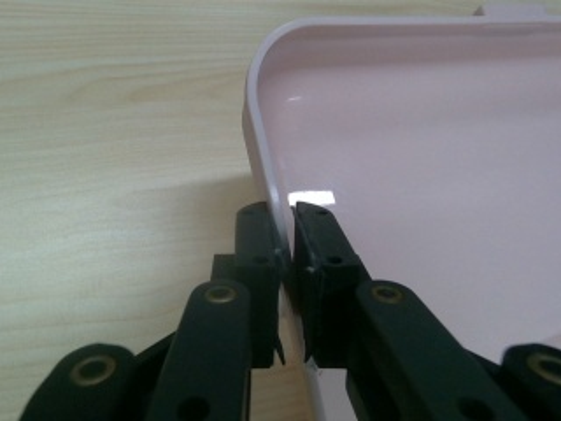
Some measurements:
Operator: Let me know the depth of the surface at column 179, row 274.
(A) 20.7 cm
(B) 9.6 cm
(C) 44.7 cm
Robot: A
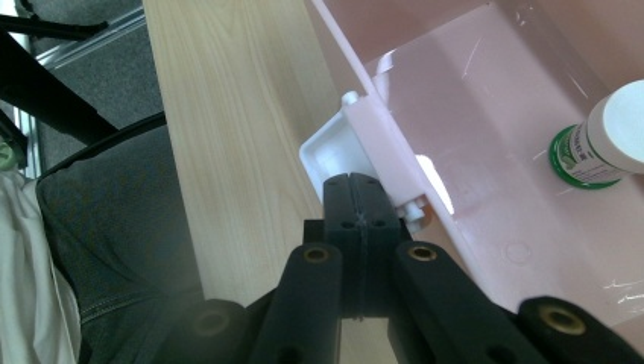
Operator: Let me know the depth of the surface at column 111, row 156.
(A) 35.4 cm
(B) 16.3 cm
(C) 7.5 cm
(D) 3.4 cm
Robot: A
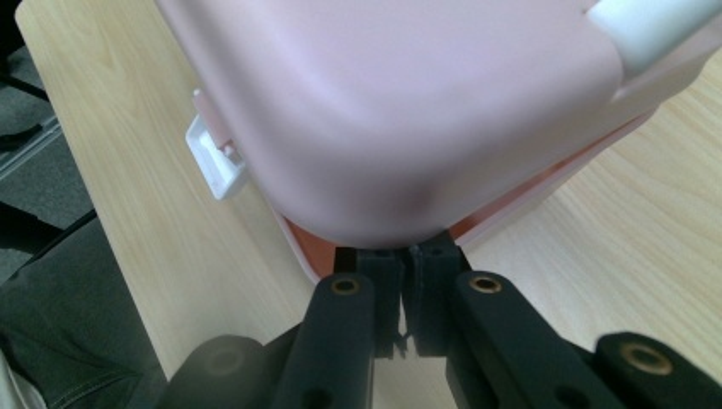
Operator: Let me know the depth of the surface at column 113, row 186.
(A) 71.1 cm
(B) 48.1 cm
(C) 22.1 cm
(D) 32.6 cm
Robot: D
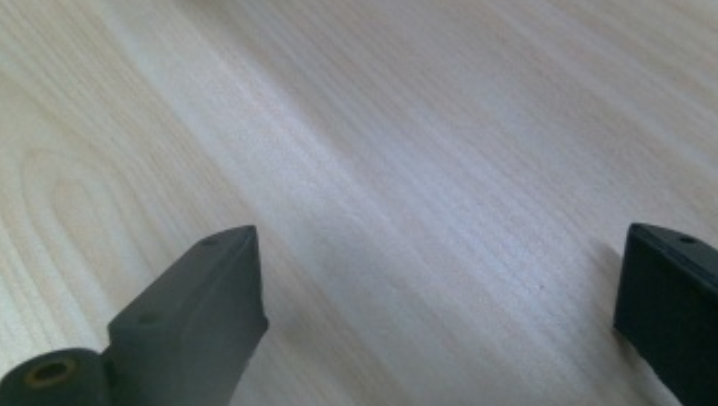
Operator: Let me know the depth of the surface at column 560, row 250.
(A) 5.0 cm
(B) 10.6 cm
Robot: B
